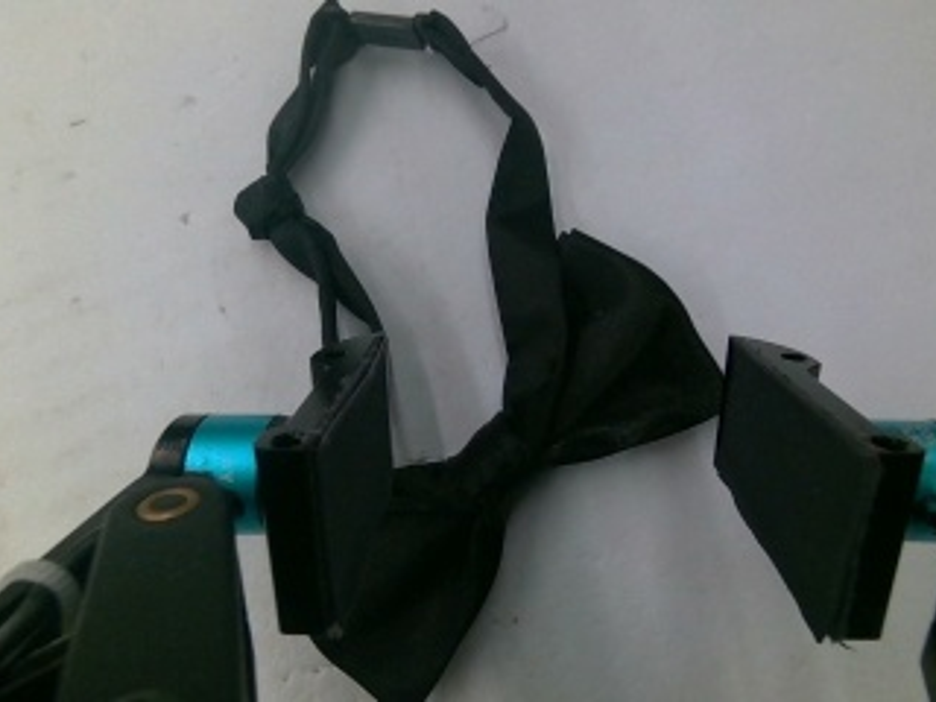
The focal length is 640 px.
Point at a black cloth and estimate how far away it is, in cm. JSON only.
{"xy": [612, 381], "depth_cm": 12.4}
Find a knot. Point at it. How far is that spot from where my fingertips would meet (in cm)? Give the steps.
Where the fingertips would meet: at (548, 392), depth: about 11.4 cm
Knot: at (267, 200), depth: about 14.4 cm
Ahead = object depth - fingertip depth = 14.4 - 11.4 = 3.0 cm
Right of the fingertips: about -6.1 cm
Down from the fingertips: about -4.2 cm
Distance = sqrt(ahead^2 + right^2 + down^2) = sqrt(3.0^2 + (-6.1)^2 + (-4.2)^2) = 8.0 cm
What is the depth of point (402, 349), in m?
0.146
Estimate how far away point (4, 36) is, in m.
0.178
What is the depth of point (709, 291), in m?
0.138
